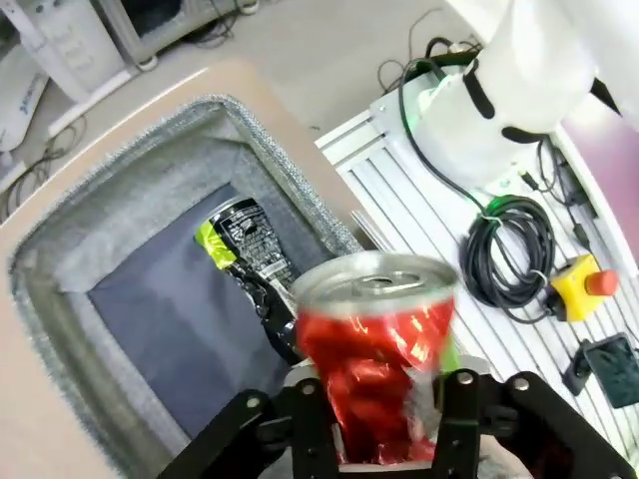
The range from the camera to the red can near 378,371 is 0.094 metres.
Of the basket near 139,170 and the point at 42,104, the lower depth value goes to the basket near 139,170.
Looking through the camera, the black can near 243,242 is about 0.248 metres away.
Of the point at 61,248 and the point at 377,448, the shallower in depth is the point at 377,448.
The camera sees the point at 619,175 at a depth of 0.441 metres.
Comparing how far the point at 206,335 and the point at 119,153 are from the camera, the farther is the point at 206,335.
The point at 136,192 appears at a camera distance of 0.264 metres.
